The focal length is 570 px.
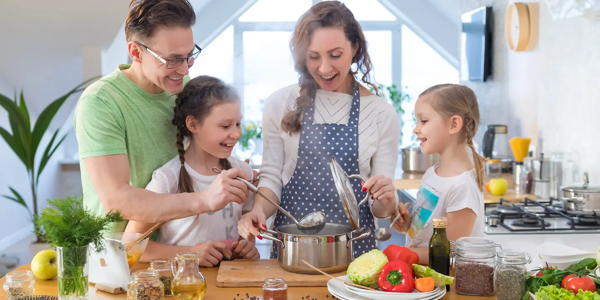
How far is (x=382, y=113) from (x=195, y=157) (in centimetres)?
60

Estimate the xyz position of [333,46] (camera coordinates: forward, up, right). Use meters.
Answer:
(1.66, 0.30, 0.10)

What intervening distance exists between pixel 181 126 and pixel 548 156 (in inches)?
86.5

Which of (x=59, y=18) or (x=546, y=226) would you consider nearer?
(x=546, y=226)

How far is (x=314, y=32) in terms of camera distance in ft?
5.48

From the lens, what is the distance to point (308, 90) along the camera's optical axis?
5.95ft

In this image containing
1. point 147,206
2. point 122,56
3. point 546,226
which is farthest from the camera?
point 122,56

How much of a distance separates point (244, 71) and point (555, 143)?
2.99 meters

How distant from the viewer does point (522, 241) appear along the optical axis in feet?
7.41

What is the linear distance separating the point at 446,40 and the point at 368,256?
4399 mm

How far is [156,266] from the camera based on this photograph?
1253 mm

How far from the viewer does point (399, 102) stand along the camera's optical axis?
5.44 m

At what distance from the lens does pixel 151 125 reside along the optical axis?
1636 mm

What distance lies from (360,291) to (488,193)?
2.10 metres

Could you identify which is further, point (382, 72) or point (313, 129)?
point (382, 72)

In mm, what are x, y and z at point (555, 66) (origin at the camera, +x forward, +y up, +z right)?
(2973, 436, 1333)

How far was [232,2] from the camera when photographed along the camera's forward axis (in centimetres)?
518

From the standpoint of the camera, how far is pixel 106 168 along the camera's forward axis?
4.77ft

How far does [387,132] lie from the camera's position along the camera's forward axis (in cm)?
176

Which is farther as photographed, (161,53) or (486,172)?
(486,172)

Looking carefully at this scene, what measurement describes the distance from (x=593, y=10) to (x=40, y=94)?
395 cm

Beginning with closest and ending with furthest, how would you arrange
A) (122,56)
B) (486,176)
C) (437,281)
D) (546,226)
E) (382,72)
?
(437,281) < (546,226) < (486,176) < (122,56) < (382,72)

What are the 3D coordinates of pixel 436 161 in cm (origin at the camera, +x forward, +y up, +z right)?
(356, -7, 85)
